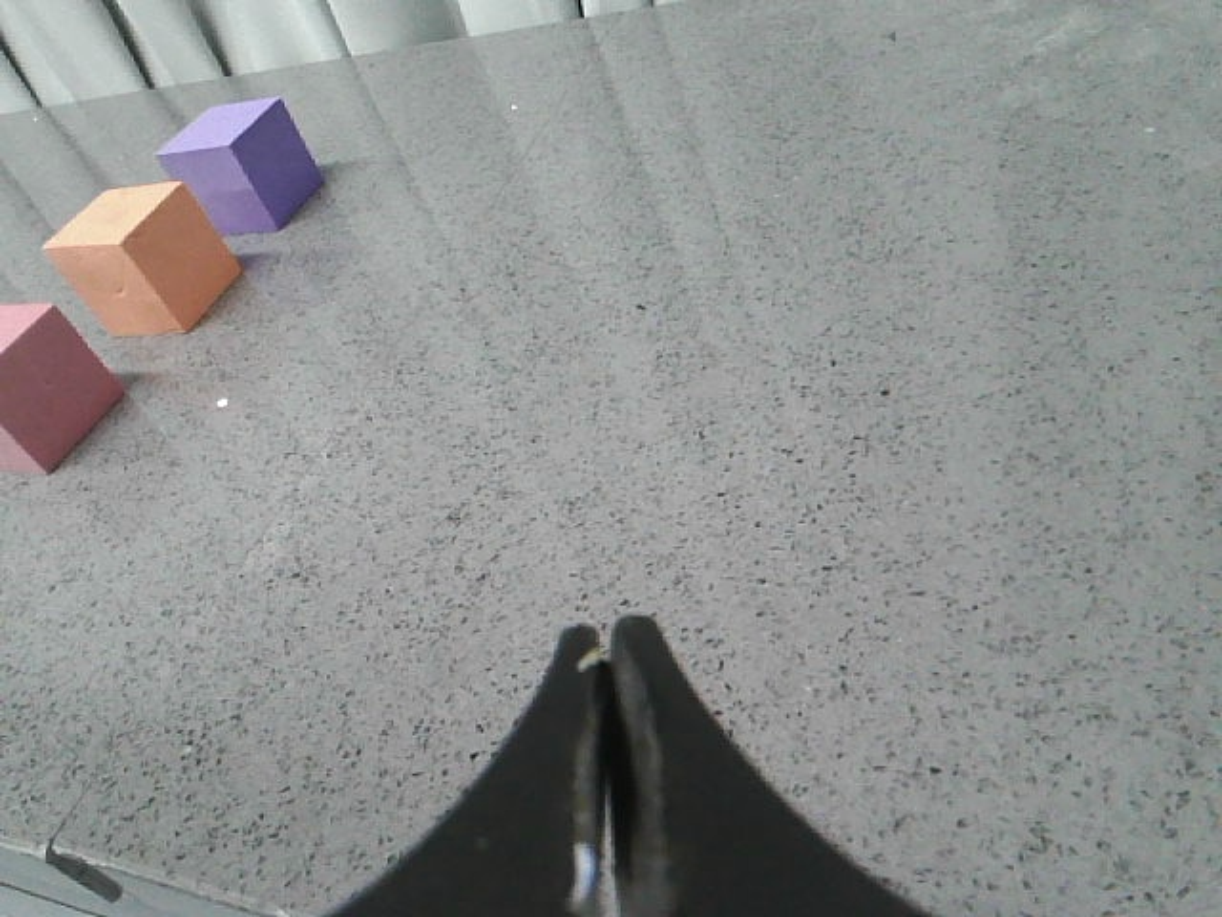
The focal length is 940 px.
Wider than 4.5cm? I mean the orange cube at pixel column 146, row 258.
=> yes
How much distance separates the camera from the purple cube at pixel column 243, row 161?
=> about 56.6cm
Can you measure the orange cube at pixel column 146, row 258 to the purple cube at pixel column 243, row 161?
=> about 9.8cm
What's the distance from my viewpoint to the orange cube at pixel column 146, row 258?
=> about 50.2cm
